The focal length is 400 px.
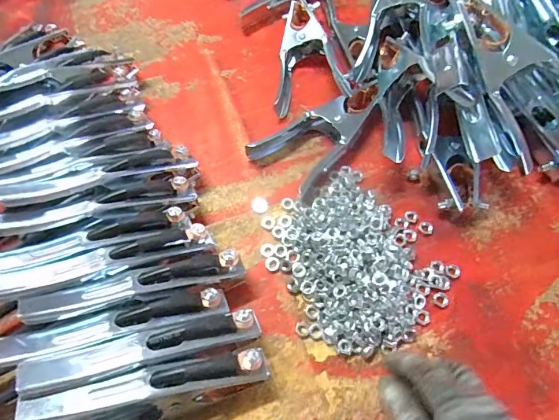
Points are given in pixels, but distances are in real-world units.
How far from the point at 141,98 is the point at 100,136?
91mm

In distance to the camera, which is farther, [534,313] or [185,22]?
[185,22]

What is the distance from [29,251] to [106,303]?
7.5 cm

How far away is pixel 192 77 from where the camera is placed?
0.465 metres

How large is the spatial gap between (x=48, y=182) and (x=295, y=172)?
229mm

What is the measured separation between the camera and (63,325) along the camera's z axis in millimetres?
290

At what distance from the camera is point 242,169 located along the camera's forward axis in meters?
0.416

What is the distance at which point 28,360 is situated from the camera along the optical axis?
0.269 meters

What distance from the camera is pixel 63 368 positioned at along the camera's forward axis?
0.273 meters

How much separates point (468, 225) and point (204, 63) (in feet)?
1.119

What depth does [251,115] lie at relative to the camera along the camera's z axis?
0.440 m

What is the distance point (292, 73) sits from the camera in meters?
0.462

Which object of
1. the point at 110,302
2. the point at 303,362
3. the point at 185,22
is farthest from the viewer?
the point at 185,22

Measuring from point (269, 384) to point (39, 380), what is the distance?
0.555 ft

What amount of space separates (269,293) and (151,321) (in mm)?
107

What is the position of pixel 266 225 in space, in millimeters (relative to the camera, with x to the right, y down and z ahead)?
(-12, 15, 385)

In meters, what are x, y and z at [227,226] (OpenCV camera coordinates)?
(-0.051, 0.016, 0.391)

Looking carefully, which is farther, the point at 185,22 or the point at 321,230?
the point at 185,22

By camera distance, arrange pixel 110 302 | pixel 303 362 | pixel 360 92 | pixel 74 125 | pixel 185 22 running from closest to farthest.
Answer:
pixel 110 302 < pixel 303 362 < pixel 74 125 < pixel 360 92 < pixel 185 22

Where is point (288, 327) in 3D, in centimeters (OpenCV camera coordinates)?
(0.8, 10.2, 35.0)

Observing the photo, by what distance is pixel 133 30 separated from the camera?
0.497 m

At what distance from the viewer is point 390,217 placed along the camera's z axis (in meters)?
0.381

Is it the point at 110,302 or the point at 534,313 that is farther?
the point at 534,313
